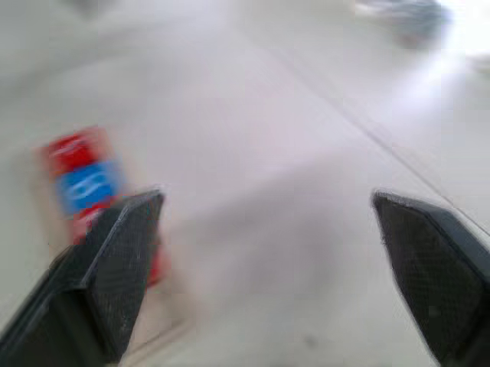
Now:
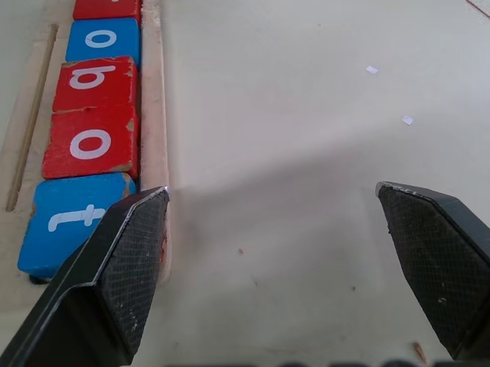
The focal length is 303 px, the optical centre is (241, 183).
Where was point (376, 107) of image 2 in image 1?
[289, 172]
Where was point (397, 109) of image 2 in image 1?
[301, 170]
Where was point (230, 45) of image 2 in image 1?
[186, 155]
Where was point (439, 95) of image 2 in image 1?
[321, 153]
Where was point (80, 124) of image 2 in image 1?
hidden
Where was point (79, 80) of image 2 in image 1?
hidden
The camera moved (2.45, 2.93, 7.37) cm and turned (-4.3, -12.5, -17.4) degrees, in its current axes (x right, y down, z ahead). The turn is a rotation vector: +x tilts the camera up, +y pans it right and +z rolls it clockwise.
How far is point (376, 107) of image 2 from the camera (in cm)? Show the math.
In image 1: (289, 172)
Lens distortion: small
Corrected for the turn = (289, 172) rotated by (4.3, 12.5, 17.4) degrees = (364, 174)
Disparity in y = 174 - 107 = 67 px
Pixels from centre = 174 - 183 = -9 px
Depth = (focal length * move down - pixels from centre * move ahead) / disparity = (303 * 2.93 - (-9) * 7.37) / 67 = (887.79 - (-66.33)) / 67 = 954.12 / 67 = 14.2 cm
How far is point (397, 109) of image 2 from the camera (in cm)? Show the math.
In image 1: (301, 170)
Lens distortion: small
Corrected for the turn = (301, 170) rotated by (4.3, 12.5, 17.4) degrees = (378, 176)
Disparity in y = 176 - 109 = 67 px
Pixels from centre = 176 - 183 = -7 px
Depth = (focal length * move down - pixels from centre * move ahead) / disparity = (303 * 2.93 - (-7) * 7.37) / 67 = (887.79 - (-51.59)) / 67 = 939.38 / 67 = 14.0 cm
